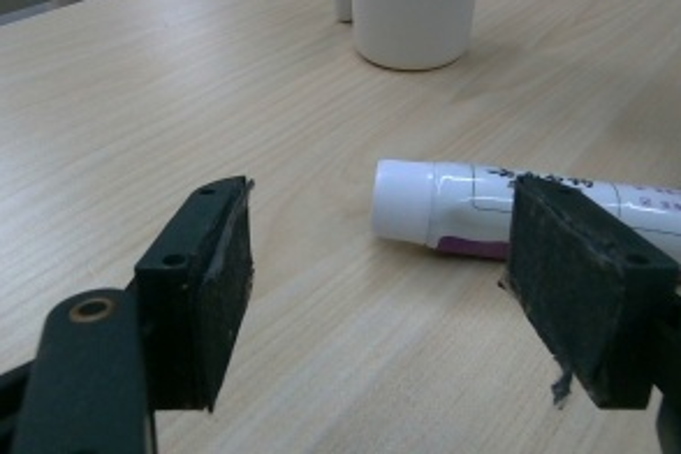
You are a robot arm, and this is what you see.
**The cap width? Reply in plain English.**
1.8 centimeters wide.

**Guess how far the cap is from the lens. Reply in plain English.**
16.3 centimeters or so.

